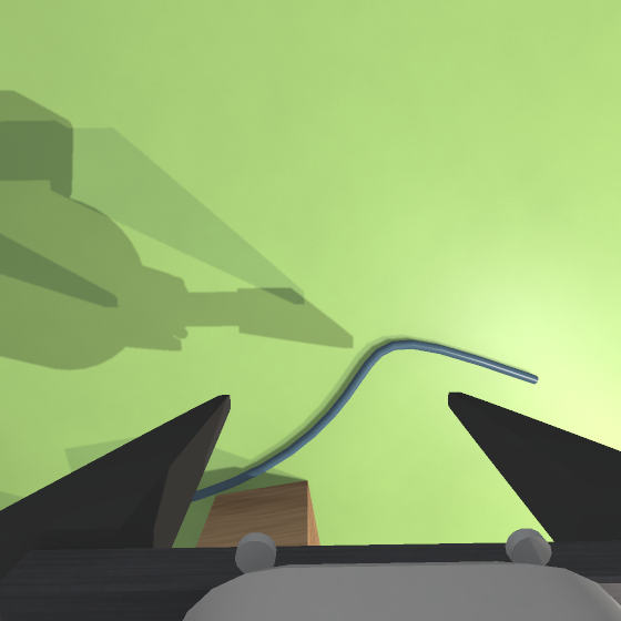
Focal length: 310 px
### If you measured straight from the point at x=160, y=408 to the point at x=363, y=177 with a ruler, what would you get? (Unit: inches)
5.6in.

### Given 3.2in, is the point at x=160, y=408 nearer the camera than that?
No.

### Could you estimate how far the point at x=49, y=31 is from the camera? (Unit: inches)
4.9in.

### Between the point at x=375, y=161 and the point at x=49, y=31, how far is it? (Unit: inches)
5.5in.

